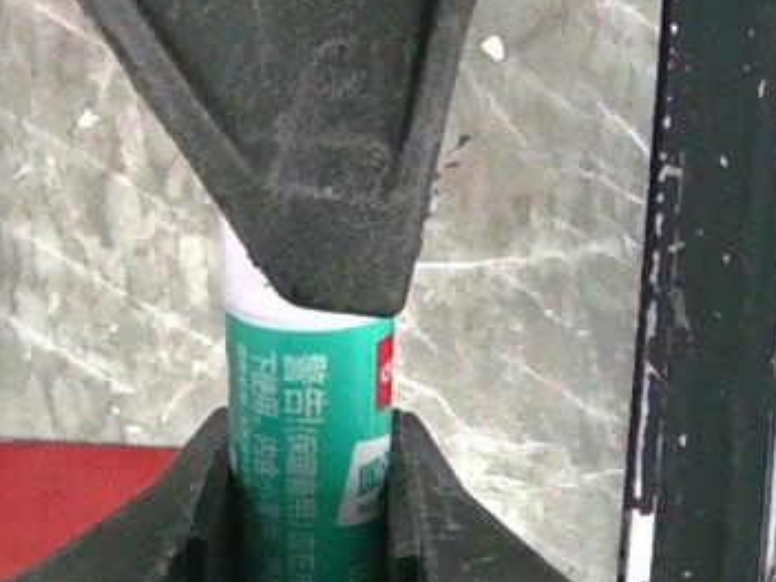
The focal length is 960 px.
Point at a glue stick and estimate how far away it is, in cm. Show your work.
Location: (310, 359)
Endpoints: (239, 490), (383, 490)
Size in pixels = 383 - 239 = 144 px
Physical size: about 1.7 cm
Distance from the camera = focal length * physical size / size in pixels = 960 * 1.7 / 144 = 11.3 cm
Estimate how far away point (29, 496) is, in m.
0.33
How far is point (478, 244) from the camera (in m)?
0.38
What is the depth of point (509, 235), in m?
0.38
